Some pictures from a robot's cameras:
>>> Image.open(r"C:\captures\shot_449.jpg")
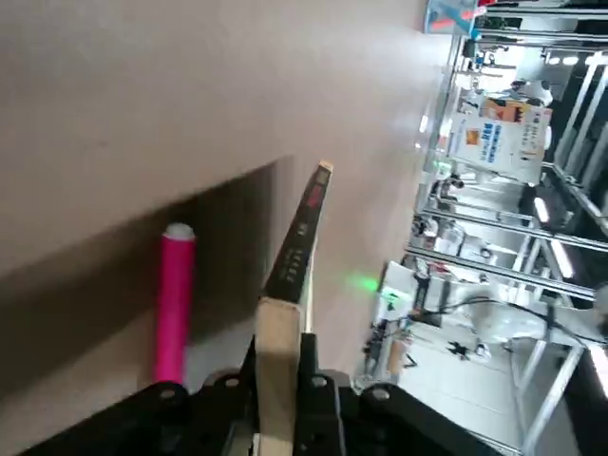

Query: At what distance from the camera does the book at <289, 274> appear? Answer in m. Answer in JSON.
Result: {"answer_m": 0.122}
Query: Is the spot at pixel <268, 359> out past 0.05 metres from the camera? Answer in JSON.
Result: {"answer": true}
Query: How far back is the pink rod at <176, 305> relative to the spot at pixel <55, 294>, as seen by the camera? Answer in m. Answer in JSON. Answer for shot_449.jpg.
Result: {"answer_m": 0.058}
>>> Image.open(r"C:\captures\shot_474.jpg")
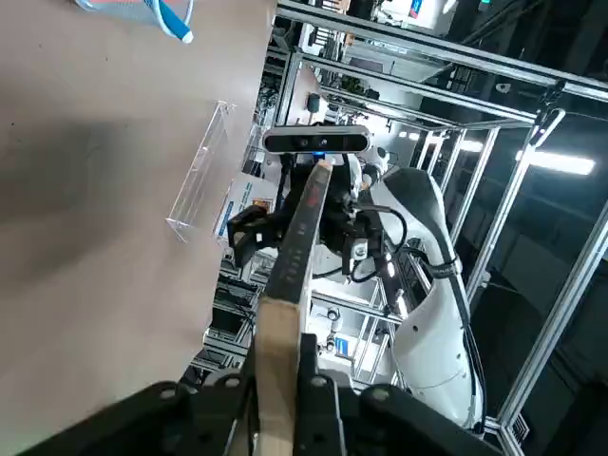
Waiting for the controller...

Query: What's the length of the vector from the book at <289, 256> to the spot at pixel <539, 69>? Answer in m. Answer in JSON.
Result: {"answer_m": 1.156}
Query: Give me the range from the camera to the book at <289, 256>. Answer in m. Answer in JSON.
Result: {"answer_m": 0.134}
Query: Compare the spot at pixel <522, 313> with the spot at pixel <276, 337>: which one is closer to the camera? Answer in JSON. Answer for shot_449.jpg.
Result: {"answer": "spot at pixel <276, 337>"}
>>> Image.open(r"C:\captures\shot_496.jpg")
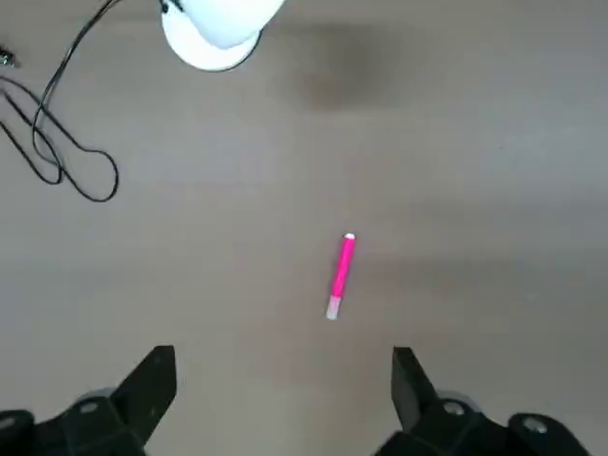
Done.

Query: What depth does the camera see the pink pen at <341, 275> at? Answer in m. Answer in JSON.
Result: {"answer_m": 0.545}
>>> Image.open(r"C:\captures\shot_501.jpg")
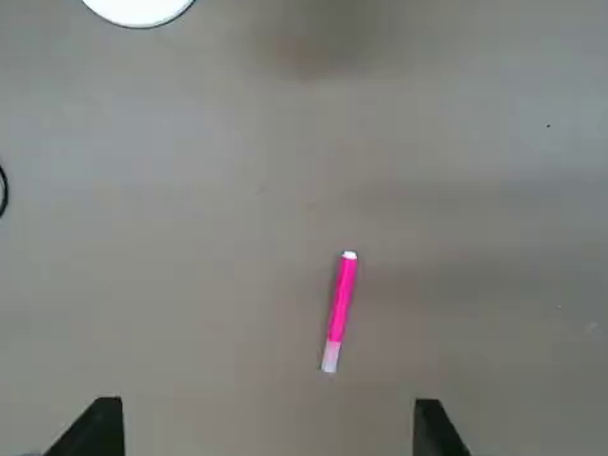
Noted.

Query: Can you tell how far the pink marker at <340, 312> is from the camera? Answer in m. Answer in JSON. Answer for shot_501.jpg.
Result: {"answer_m": 0.519}
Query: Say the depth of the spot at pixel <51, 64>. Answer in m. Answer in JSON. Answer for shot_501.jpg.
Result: {"answer_m": 0.492}
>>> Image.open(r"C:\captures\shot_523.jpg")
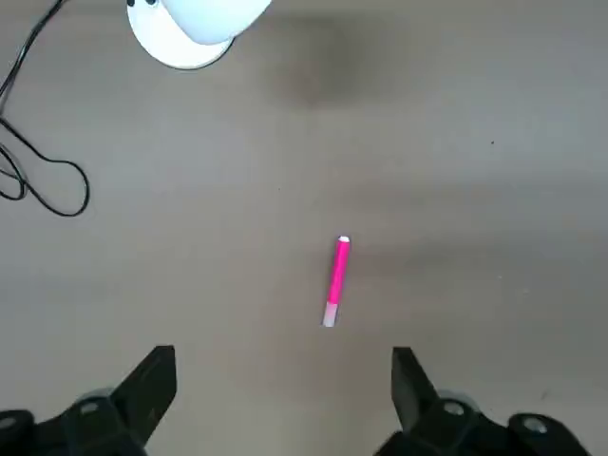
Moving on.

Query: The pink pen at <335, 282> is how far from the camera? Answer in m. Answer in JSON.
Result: {"answer_m": 0.521}
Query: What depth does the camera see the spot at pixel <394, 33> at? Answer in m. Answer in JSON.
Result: {"answer_m": 0.479}
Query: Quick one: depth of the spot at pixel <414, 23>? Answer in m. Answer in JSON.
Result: {"answer_m": 0.478}
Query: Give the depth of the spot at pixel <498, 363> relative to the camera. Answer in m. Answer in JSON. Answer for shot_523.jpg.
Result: {"answer_m": 0.556}
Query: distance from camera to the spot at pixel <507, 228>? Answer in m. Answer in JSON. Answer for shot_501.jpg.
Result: {"answer_m": 0.523}
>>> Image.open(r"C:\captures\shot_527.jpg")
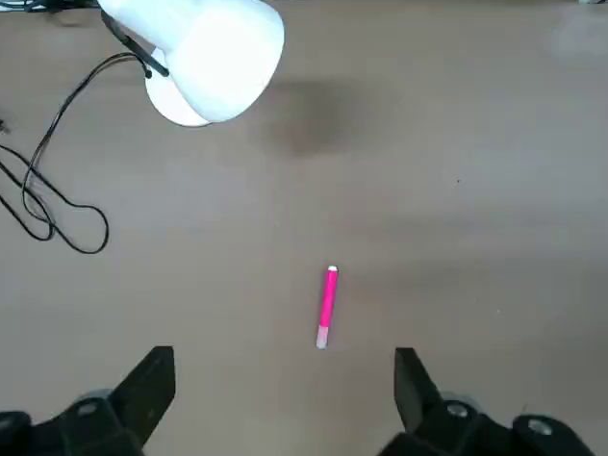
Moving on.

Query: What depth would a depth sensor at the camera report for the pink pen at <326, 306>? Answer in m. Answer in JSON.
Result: {"answer_m": 0.590}
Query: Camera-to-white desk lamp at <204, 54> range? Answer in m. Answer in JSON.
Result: {"answer_m": 0.292}
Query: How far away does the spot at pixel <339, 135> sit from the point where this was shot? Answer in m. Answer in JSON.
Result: {"answer_m": 0.585}
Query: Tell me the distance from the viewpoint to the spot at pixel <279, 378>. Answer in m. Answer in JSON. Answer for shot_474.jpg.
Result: {"answer_m": 0.110}
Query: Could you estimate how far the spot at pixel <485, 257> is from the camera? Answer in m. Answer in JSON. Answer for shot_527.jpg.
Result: {"answer_m": 0.597}
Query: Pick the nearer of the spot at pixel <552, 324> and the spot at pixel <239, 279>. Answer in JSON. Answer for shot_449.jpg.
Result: {"answer": "spot at pixel <239, 279>"}
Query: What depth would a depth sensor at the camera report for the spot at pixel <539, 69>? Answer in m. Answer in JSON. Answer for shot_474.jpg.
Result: {"answer_m": 0.986}
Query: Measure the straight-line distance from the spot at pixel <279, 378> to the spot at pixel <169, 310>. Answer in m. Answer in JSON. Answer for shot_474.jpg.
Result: {"answer_m": 0.896}
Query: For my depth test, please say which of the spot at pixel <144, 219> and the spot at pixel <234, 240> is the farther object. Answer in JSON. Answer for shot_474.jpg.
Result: {"answer": "spot at pixel <144, 219>"}
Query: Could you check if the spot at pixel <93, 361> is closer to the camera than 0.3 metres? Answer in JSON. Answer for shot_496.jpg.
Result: {"answer": false}
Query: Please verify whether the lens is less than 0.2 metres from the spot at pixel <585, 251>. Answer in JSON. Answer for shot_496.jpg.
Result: {"answer": false}
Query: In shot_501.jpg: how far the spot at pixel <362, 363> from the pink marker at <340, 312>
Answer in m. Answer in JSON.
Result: {"answer_m": 0.067}
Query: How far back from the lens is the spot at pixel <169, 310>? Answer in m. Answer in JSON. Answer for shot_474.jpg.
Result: {"answer_m": 0.927}
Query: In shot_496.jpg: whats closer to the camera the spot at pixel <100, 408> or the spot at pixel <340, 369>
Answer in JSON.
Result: {"answer": "spot at pixel <100, 408>"}
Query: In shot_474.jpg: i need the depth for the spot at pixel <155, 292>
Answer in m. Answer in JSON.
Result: {"answer_m": 0.814}
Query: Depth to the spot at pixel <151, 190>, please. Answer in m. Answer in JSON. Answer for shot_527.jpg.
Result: {"answer_m": 0.588}
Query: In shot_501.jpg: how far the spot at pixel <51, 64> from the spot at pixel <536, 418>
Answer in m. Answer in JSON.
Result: {"answer_m": 0.640}
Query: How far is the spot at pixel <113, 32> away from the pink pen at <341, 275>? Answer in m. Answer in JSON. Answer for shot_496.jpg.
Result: {"answer_m": 0.483}
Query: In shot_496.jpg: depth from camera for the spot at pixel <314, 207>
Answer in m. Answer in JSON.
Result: {"answer_m": 0.544}
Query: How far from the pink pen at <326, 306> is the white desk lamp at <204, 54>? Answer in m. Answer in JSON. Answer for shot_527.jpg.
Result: {"answer_m": 0.411}
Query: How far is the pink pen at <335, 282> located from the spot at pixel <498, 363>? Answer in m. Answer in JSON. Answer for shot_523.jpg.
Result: {"answer_m": 0.284}
